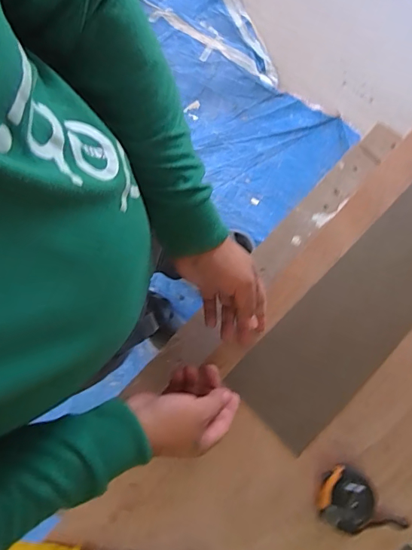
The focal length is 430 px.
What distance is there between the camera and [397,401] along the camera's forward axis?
1.712 ft

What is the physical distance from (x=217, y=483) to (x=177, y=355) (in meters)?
0.158

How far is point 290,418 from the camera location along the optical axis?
53.6 cm

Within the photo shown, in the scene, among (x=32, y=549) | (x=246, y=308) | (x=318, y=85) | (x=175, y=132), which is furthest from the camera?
(x=318, y=85)

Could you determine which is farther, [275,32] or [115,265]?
[275,32]

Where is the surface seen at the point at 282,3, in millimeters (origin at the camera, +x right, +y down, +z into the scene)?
(279, -985, 1486)

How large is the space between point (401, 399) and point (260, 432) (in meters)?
0.176

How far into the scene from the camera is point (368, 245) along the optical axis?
0.555m

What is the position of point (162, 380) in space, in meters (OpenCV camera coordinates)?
(-0.053, 0.131, 0.558)

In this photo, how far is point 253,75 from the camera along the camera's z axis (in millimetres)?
1409

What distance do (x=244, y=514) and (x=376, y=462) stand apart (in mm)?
168

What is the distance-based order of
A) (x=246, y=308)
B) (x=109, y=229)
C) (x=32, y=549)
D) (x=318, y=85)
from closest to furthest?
1. (x=109, y=229)
2. (x=246, y=308)
3. (x=32, y=549)
4. (x=318, y=85)

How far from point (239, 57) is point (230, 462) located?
1.319 metres

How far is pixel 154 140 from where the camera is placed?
1.265 feet

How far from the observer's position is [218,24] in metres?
1.468

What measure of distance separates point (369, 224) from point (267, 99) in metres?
1.005

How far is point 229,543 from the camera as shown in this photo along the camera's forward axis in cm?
52.9

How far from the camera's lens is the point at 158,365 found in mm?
567

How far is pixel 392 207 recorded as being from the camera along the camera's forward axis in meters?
0.550

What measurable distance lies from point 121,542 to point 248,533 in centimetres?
15.0

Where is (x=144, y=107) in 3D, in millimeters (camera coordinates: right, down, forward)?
(-53, -146, 371)

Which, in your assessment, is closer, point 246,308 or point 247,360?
point 246,308

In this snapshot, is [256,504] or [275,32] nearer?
[256,504]
